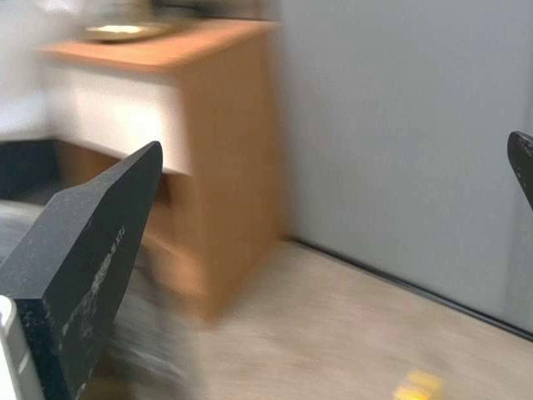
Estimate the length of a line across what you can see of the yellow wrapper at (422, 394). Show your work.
True size ~ 8.8 cm
Edges: (393, 394), (442, 394)
Size in pixels = 442 - 393 = 49 px
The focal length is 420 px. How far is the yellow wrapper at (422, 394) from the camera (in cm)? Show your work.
Distance from the camera = focal length * true size / size in pixels = 420 * 8.8 / 49 = 75.4 cm
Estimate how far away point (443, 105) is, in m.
0.726
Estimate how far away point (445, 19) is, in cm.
66.2
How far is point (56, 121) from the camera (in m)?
0.905
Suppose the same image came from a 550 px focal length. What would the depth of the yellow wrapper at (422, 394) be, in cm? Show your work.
Distance from the camera = focal length * true size / size in pixels = 550 * 8.8 / 49 = 98.8 cm
